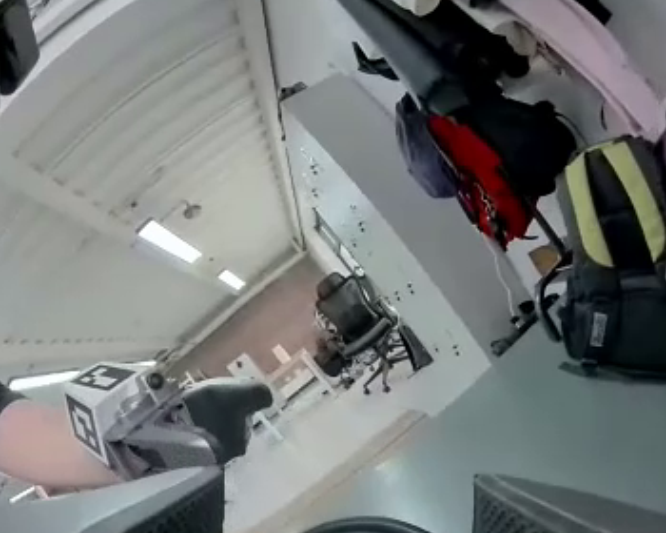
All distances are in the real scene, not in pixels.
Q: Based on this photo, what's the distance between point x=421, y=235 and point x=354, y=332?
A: Roughly 1.61 m
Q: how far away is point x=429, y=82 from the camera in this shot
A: Roughly 0.55 m
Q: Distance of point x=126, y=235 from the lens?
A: Roughly 2.61 m
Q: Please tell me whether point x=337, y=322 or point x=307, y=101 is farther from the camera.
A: Point x=337, y=322
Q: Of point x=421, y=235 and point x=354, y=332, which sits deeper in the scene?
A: Point x=354, y=332
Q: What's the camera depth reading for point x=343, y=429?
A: Roughly 2.08 m
